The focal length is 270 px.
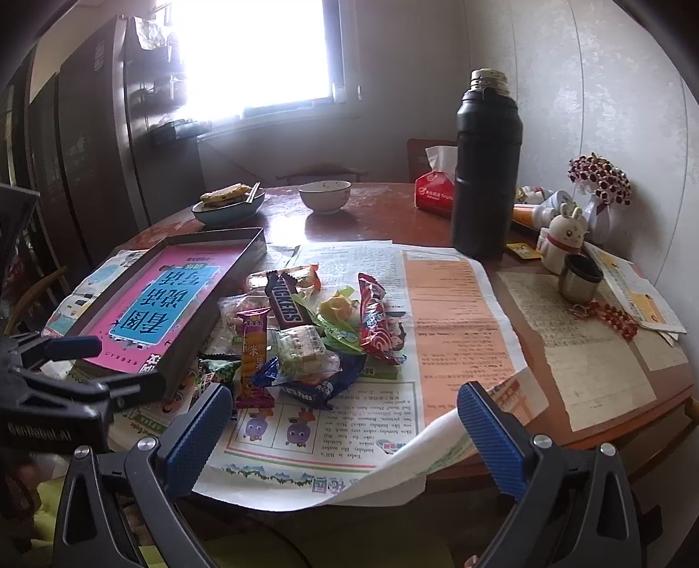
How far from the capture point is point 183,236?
1.415 feet

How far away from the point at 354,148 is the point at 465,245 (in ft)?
3.753

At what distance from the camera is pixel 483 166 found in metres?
0.319

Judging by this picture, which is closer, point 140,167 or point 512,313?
point 512,313

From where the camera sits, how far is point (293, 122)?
1.239 m

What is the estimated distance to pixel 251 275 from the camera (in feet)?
1.046

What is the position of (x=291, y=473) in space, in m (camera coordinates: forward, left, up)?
(0.147, 0.039, -0.126)

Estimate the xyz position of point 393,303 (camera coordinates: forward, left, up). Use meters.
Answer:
(0.298, -0.048, -0.022)

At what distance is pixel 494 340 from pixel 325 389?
0.578 ft

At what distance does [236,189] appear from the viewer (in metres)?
0.552

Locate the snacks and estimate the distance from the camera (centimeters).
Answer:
(305,338), 19.3 centimeters

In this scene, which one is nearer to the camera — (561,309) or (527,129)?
(561,309)

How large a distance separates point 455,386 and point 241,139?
1.542m

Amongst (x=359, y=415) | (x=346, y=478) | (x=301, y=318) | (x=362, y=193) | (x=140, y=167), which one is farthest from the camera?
(x=140, y=167)

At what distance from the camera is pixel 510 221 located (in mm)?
356

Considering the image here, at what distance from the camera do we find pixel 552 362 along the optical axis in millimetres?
211

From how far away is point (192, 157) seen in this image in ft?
3.896

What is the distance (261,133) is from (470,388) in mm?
1536
